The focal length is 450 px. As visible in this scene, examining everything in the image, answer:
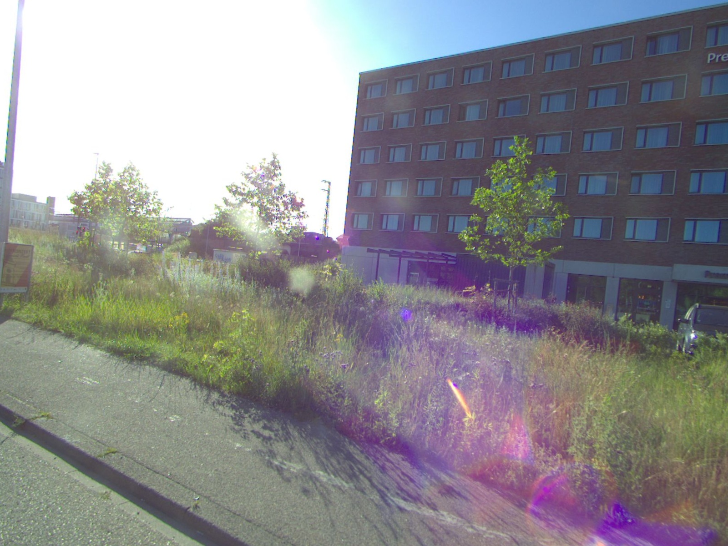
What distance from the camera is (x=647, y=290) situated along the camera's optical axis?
30.4 m

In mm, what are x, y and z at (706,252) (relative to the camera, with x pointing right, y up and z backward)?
(21467, 1225, -28683)

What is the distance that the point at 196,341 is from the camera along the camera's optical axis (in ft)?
24.0

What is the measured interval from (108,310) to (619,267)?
3209 cm

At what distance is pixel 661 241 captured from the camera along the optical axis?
30.0 m

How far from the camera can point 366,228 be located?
42422 millimetres

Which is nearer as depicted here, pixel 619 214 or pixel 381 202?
pixel 619 214

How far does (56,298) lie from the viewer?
385 inches

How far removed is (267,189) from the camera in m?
16.4

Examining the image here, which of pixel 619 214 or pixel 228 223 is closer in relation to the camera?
pixel 228 223

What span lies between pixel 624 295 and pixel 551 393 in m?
30.0

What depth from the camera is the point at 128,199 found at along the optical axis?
23864 mm

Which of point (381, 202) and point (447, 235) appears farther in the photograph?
point (381, 202)

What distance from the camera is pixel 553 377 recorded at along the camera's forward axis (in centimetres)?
591

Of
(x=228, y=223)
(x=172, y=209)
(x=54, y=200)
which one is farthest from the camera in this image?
(x=54, y=200)

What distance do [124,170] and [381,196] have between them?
23.1m

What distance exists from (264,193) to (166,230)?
90.7 feet

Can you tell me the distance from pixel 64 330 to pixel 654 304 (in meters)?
33.4

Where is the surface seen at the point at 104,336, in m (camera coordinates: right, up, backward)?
(-4.05, -0.95, -6.89)

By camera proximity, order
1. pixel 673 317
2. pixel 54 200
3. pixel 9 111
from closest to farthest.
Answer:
1. pixel 9 111
2. pixel 673 317
3. pixel 54 200

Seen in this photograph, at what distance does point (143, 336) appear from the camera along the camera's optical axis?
7237 millimetres

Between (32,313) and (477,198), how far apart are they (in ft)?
34.2

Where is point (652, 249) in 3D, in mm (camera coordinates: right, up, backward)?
(19100, 1486, -30226)
